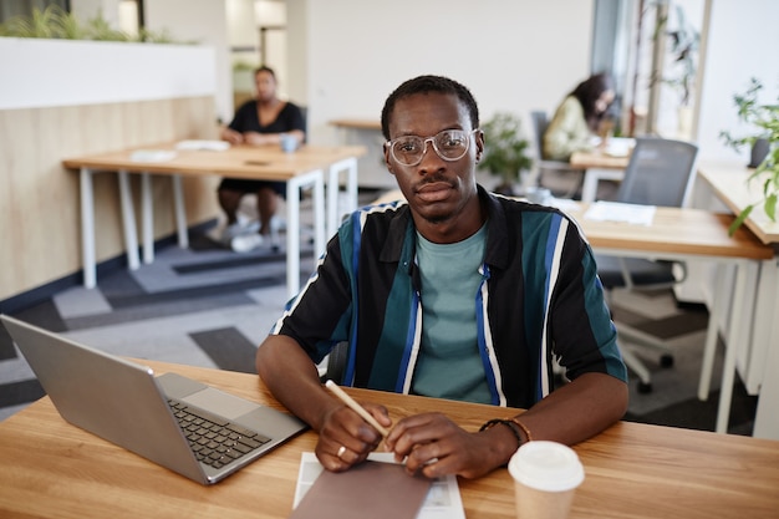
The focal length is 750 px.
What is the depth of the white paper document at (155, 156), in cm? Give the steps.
Edge pixels: (129, 156), (175, 156)
Real span ≈ 25.8 cm
Apparent span = 175 − 129 = 46 px
Depth = focal length × real span / apparent span = 750 × 25.8 / 46 = 420.7 cm
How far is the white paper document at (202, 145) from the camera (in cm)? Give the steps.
Edge pixels: (176, 144), (229, 145)
Real span ≈ 34.0 cm
Apparent span = √((229 − 176)² + (145 − 144)²) = 53 px
Depth = focal length × real span / apparent span = 750 × 34.0 / 53 = 481.1 cm
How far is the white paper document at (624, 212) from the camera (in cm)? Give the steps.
Edge pixels: (586, 210), (654, 216)
Real span ≈ 27.1 cm
Apparent span = √((654 − 586)² + (216 − 210)²) = 68 px
Depth = focal length × real span / apparent span = 750 × 27.1 / 68 = 298.9 cm
